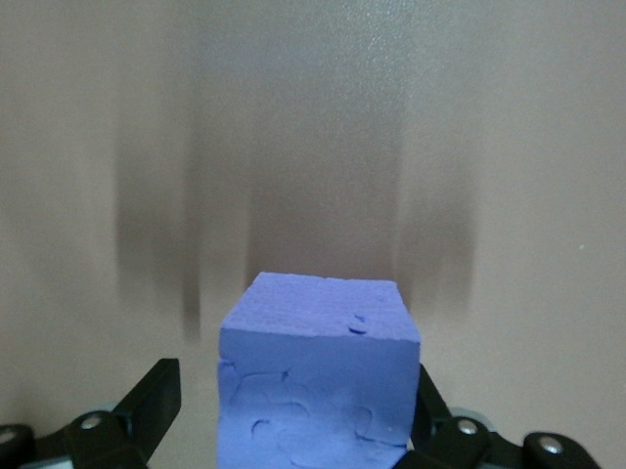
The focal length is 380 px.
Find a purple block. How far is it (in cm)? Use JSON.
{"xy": [315, 375], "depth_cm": 11.1}
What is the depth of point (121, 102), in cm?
16.0
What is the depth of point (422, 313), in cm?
16.8
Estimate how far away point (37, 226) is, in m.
0.171
